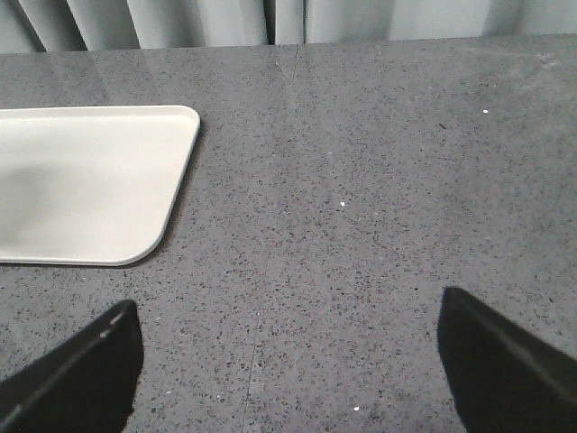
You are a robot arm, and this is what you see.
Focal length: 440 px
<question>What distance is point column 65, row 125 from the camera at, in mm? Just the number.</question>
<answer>528</answer>
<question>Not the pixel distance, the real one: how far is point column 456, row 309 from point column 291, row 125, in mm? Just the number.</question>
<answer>408</answer>
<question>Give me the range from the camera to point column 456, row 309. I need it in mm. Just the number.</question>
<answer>104</answer>
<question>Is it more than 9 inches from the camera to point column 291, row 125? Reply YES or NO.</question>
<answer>YES.</answer>
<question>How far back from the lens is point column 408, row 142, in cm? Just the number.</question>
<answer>45.9</answer>
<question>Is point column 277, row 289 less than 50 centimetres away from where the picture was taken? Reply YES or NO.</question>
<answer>YES.</answer>
